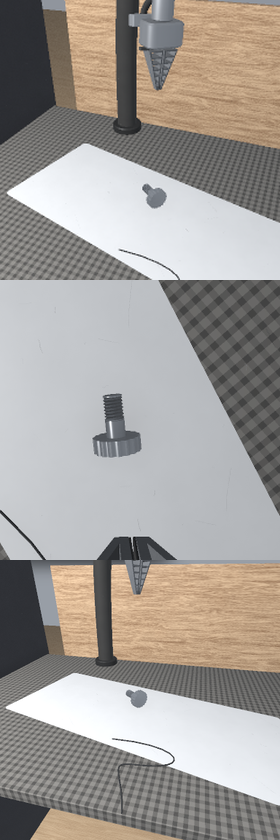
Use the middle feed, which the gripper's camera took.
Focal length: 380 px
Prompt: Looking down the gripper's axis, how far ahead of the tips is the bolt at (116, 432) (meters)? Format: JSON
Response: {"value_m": 0.251}

